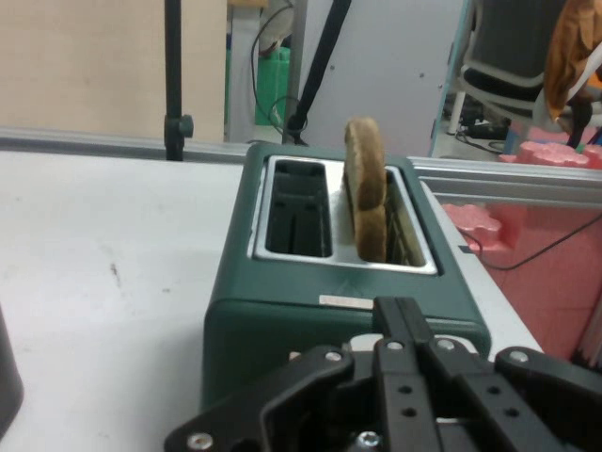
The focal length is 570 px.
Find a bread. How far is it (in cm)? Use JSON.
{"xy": [366, 188], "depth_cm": 27.4}
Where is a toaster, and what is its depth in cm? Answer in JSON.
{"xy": [283, 321], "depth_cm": 22.6}
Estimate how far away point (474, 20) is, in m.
1.719
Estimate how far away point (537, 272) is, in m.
1.110
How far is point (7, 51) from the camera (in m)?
0.885
